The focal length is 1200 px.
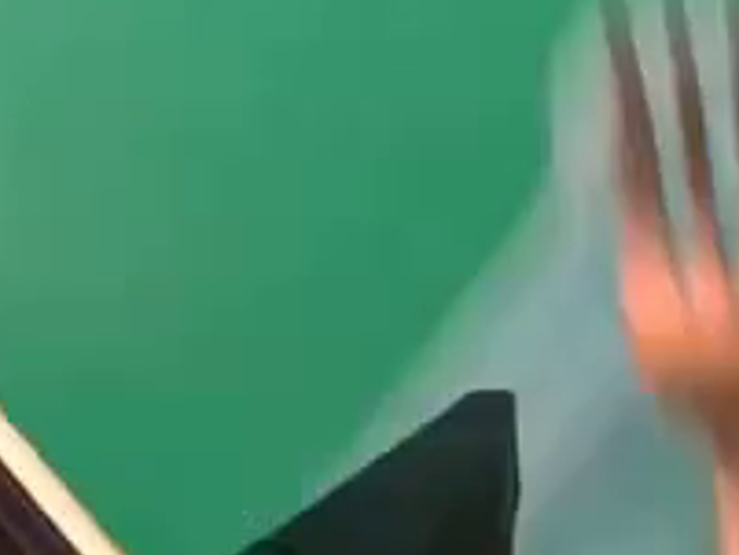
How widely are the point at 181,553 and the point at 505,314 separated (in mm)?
97

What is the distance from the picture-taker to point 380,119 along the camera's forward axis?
0.235 meters

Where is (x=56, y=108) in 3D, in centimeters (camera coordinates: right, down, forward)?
(-6.6, -3.7, 27.8)

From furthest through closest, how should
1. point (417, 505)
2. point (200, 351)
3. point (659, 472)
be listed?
point (200, 351), point (659, 472), point (417, 505)

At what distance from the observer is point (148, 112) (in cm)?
26.5

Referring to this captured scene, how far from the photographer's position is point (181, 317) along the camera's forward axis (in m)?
0.266

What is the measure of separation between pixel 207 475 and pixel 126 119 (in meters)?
0.078

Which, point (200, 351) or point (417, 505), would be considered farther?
point (200, 351)

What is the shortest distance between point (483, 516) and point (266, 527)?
0.179 meters

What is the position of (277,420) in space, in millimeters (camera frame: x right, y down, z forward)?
(-18, 29, 257)

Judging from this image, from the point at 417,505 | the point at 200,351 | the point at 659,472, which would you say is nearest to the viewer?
the point at 417,505

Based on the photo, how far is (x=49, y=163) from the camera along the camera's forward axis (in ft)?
0.923

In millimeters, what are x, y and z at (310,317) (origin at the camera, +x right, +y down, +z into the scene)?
(-11, 8, 249)

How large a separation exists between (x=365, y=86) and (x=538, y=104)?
3.7cm

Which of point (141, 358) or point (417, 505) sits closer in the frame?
point (417, 505)

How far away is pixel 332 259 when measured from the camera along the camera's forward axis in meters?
0.245

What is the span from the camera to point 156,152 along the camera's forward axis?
0.265 m

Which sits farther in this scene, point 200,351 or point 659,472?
point 200,351

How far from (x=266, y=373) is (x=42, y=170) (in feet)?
0.234

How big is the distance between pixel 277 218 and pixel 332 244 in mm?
14

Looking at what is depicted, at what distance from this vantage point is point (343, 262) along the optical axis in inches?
9.58

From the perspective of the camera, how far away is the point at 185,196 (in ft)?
0.860

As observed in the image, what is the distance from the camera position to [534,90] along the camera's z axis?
21.7 centimetres
